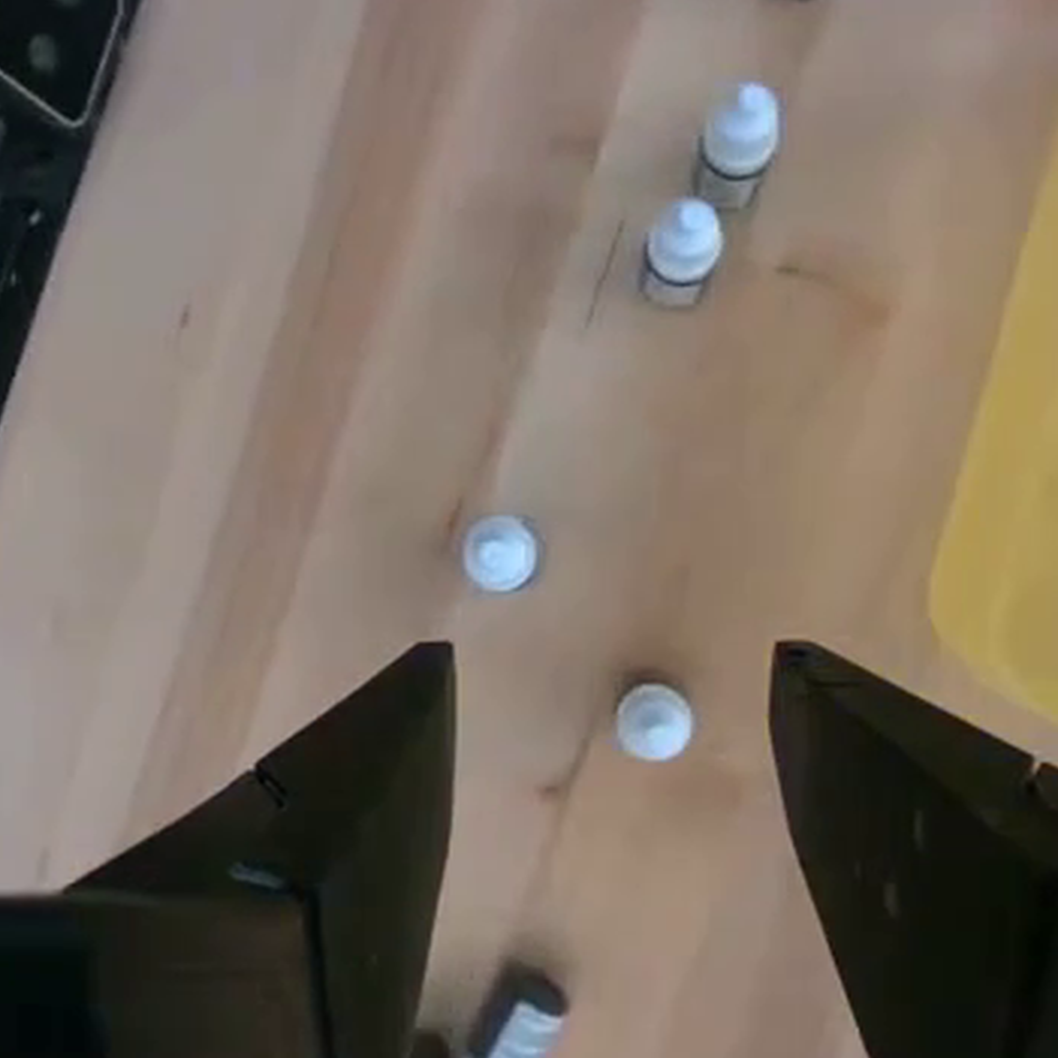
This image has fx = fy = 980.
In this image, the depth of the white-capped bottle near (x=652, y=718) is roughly 226 mm.
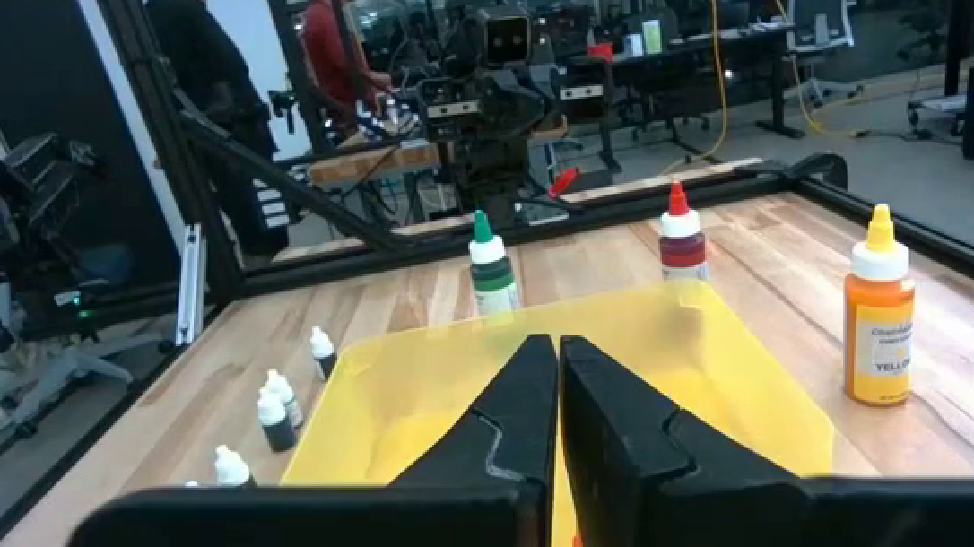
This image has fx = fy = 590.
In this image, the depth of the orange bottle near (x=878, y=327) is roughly 328 mm.
